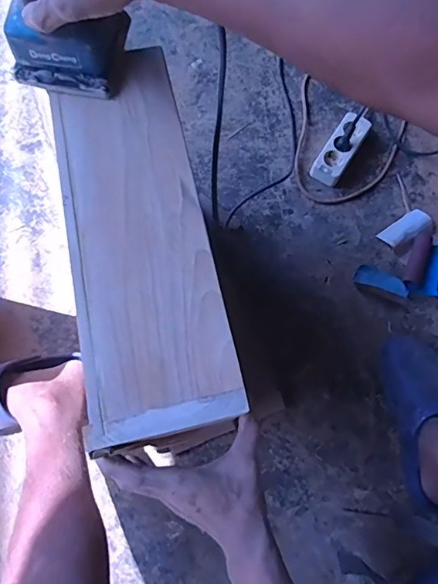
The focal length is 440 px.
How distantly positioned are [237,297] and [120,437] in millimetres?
435

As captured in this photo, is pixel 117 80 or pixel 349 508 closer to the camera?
pixel 117 80

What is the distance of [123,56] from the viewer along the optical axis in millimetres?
448

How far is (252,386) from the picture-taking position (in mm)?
733

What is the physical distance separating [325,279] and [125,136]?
0.477 meters

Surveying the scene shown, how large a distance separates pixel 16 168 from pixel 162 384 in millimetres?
669

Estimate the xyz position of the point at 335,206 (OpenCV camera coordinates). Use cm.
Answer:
(22.2, -16.3, 83.8)

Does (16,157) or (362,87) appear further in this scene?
(16,157)

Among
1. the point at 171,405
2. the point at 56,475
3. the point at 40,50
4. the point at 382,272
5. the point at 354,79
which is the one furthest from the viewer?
the point at 382,272

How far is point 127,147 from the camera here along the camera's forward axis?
0.437m

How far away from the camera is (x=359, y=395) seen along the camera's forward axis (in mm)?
742

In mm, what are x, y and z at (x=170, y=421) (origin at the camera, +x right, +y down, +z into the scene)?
(-39, 105, 367)

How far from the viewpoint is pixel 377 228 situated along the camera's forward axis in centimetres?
82.6

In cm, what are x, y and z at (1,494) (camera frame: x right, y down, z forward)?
(-33.2, 30.7, 69.3)

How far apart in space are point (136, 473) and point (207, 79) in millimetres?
805

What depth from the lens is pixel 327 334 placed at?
77.3 cm

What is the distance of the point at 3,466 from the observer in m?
0.702

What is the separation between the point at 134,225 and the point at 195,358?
13.5 centimetres

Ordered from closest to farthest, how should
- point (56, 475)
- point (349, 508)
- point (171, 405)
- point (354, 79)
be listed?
point (354, 79) < point (171, 405) < point (56, 475) < point (349, 508)

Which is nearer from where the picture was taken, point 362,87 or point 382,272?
point 362,87

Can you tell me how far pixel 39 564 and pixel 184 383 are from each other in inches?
10.13

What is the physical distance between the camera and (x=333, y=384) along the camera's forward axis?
0.746 m

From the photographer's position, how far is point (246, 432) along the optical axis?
441 mm
